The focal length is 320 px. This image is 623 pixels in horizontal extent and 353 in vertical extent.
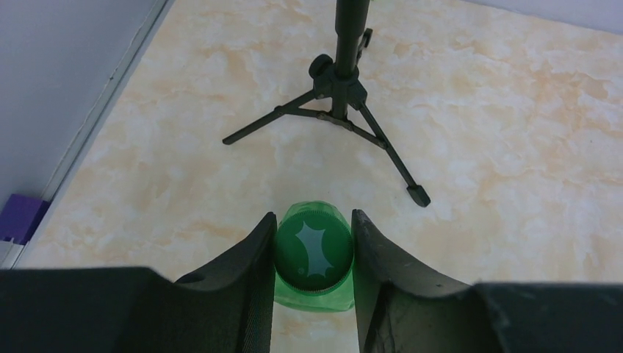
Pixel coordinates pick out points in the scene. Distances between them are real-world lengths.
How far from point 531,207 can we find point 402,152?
0.124m

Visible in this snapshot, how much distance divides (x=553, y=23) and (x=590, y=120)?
0.409 ft

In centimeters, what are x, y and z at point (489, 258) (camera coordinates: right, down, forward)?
(14.7, 6.9, 26.7)

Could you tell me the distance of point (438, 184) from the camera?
0.289 metres

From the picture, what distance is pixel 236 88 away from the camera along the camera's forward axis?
321mm

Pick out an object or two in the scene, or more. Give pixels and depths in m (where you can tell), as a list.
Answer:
- green bottle [316,298]
- black tripod [339,103]: 0.265 m
- dark green cap [313,254]: 0.111 m

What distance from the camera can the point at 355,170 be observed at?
0.293 meters

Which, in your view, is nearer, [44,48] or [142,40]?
[44,48]

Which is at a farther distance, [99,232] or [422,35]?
[422,35]

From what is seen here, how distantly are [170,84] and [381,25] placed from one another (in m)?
0.235

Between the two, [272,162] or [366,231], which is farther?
[272,162]

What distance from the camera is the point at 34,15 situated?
0.280 meters

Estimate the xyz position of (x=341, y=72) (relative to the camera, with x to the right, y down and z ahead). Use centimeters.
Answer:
(1.8, -7.5, 22.9)

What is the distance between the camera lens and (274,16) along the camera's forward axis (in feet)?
1.158

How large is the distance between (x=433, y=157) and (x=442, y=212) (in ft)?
0.176

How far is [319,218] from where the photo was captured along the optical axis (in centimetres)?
11.4

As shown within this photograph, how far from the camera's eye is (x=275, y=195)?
0.284 metres

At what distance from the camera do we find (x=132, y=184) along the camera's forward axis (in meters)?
0.285
